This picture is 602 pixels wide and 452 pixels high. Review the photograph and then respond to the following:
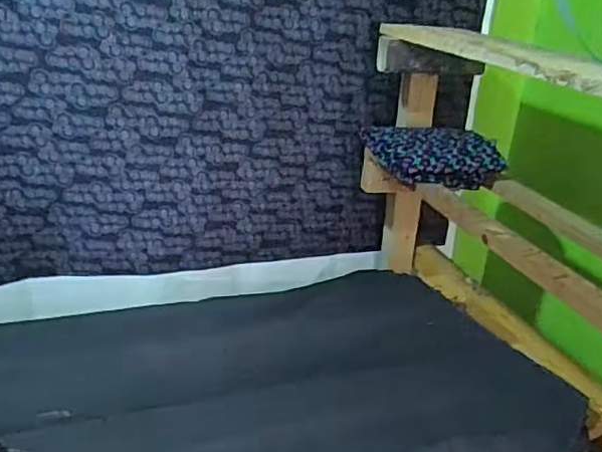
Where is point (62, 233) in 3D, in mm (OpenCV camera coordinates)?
(-404, 14, 1055)

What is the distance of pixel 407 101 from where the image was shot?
1.090 m

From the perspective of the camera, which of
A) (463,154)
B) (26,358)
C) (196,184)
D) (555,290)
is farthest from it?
(196,184)

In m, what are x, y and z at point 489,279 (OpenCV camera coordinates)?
(0.436, 0.124, 1.355)

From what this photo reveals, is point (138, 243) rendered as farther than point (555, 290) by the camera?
Yes

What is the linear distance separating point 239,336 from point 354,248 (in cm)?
40.2

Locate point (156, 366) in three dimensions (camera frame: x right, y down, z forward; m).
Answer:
(-0.218, 0.212, 0.912)

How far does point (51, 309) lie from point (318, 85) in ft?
1.945

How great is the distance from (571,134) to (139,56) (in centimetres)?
83.9

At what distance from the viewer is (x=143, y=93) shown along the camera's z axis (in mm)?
998

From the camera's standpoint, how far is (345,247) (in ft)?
4.063

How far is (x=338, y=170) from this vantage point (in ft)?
3.830

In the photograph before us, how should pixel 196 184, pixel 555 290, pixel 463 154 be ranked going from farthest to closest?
pixel 196 184 → pixel 463 154 → pixel 555 290

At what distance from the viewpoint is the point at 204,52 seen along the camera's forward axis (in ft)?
3.280

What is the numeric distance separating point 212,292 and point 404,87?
509 millimetres

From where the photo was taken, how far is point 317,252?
1.222 meters

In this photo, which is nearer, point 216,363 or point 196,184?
point 216,363

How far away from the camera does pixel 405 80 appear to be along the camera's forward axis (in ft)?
3.528

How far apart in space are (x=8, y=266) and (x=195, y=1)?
0.537m

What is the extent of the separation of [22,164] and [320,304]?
20.64 inches

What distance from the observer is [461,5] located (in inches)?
43.65

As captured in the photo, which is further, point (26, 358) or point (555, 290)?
point (26, 358)

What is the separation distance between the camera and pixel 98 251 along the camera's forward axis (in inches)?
42.40
